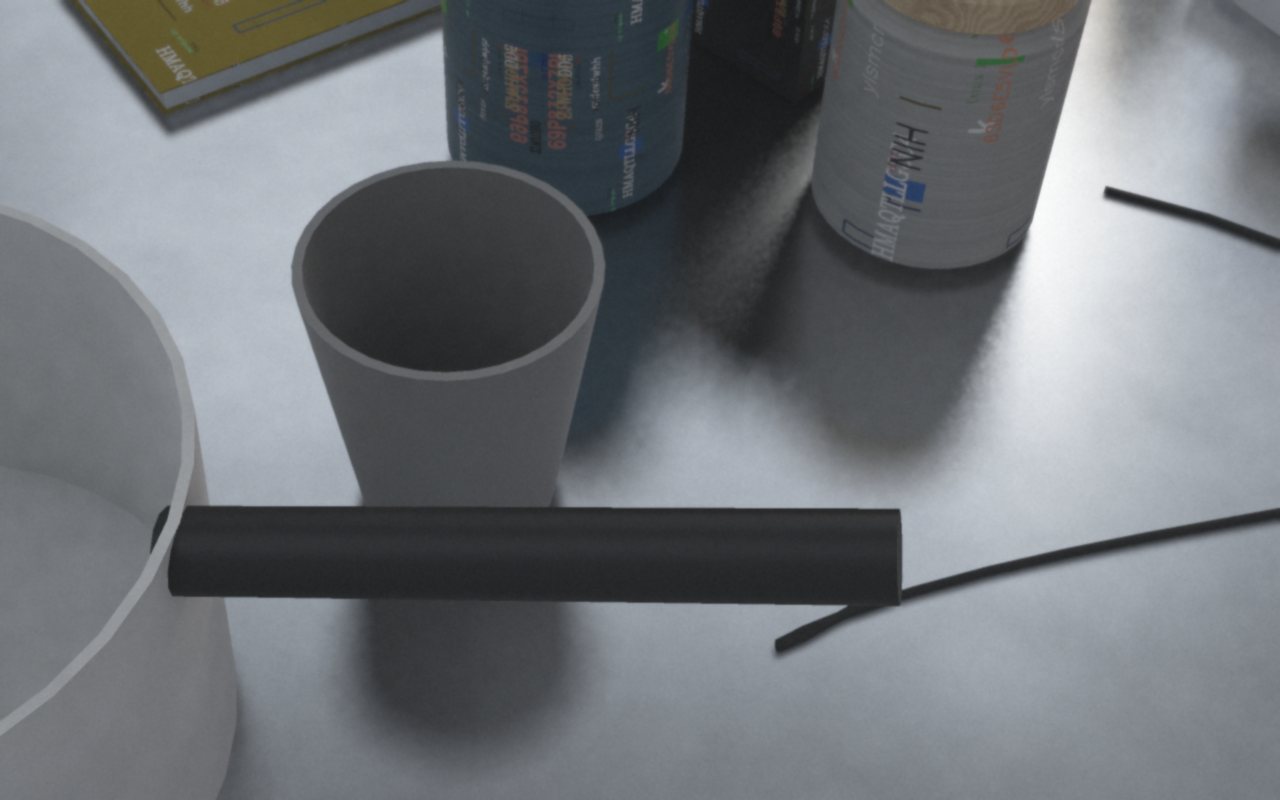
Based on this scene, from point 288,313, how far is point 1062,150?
0.965 ft

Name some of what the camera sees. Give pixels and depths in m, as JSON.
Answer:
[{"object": "cup", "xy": [451, 307], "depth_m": 0.599}]

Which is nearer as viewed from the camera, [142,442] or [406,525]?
[406,525]

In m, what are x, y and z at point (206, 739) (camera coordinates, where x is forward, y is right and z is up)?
(0.509, -0.114, -0.089)

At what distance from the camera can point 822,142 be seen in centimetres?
67.4

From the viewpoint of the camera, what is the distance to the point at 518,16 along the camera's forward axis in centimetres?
62.1

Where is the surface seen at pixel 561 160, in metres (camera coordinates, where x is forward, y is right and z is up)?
(0.663, -0.027, 0.082)

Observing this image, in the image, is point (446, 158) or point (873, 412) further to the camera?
point (446, 158)

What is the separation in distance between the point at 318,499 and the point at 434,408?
0.316ft

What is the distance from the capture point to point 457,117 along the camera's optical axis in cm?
67.7

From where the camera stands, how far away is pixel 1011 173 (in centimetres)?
64.7

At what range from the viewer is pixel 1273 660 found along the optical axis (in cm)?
57.7

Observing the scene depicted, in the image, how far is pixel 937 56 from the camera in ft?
1.989

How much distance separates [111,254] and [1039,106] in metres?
0.319

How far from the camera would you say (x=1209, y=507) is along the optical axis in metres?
0.615

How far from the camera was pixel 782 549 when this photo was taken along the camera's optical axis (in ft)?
1.381

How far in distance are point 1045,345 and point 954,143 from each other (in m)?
0.080

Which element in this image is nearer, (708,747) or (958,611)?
(708,747)
